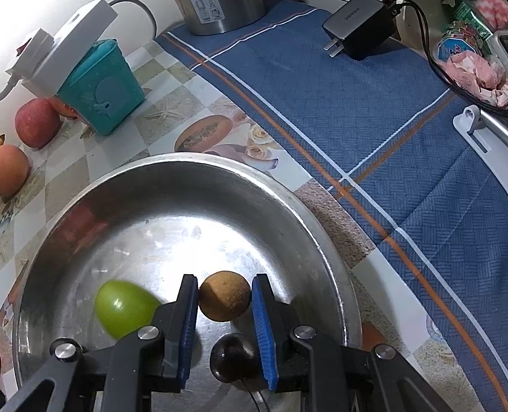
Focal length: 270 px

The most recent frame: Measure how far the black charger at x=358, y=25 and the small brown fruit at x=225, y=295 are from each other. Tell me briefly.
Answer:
About 0.252 metres, straight-line.
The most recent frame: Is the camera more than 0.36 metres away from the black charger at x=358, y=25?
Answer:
No
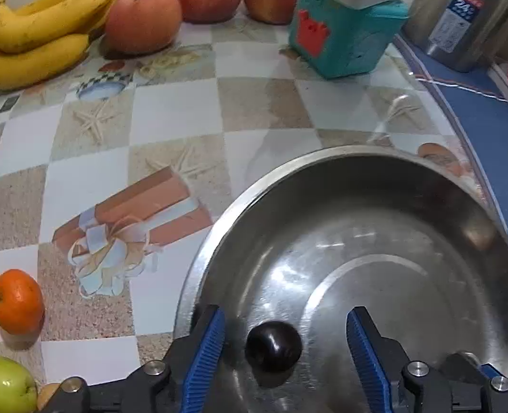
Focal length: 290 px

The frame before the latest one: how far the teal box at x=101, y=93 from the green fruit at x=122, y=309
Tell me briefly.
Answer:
About 0.213 metres.
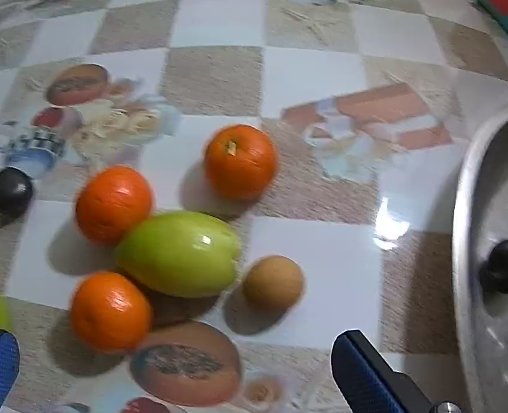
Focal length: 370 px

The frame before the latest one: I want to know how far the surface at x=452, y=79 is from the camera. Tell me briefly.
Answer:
About 0.292 metres from the camera.
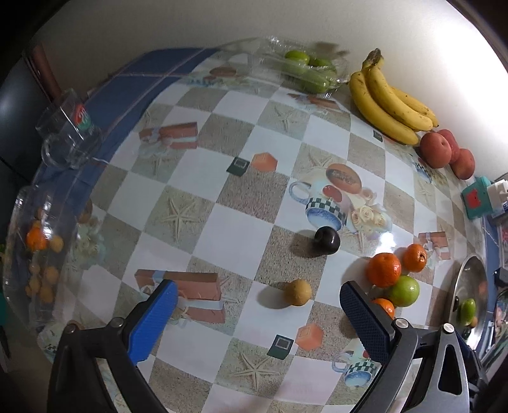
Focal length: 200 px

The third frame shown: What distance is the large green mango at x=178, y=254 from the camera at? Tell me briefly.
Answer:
0.144 metres.
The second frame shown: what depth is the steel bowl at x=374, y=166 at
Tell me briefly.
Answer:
0.169 metres or so.
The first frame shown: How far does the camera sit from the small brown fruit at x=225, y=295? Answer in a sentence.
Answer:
The small brown fruit at x=225, y=295 sits about 0.123 metres away.
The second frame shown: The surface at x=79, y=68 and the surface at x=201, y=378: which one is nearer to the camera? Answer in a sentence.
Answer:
The surface at x=201, y=378 is closer.
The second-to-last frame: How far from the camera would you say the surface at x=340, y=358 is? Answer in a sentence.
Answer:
That's 0.108 metres.
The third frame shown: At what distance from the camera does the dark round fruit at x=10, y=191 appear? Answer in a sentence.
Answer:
The dark round fruit at x=10, y=191 sits about 0.178 metres away.
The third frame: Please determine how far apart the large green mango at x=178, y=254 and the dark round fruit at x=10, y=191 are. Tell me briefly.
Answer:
Best guess: 0.116 metres.
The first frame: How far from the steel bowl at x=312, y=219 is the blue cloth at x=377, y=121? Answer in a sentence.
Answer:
That's roughly 0.116 metres.
